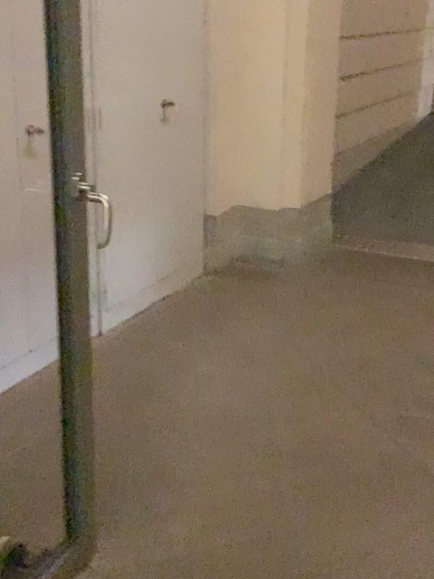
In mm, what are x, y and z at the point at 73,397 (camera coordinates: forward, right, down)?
(2252, -368, 278)

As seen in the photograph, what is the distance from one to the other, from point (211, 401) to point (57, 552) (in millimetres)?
1121

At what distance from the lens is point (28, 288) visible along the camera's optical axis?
202 cm

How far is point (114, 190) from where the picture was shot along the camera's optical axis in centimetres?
382

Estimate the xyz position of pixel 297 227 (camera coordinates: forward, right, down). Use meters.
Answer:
(4.93, 0.46, -0.35)

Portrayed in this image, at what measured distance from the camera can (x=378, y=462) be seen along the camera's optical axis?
2907 mm

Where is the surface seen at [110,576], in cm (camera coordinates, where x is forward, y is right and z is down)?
(233, -28, 76)

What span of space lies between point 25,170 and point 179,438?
1389 mm

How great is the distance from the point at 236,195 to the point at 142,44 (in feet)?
4.13

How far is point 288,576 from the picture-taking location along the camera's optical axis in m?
2.35

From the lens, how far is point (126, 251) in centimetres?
403

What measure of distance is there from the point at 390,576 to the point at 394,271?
271 centimetres

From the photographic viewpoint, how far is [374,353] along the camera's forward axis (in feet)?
12.4

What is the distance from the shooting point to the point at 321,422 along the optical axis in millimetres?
3175

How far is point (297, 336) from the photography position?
3.94 metres

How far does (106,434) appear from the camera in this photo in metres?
3.06
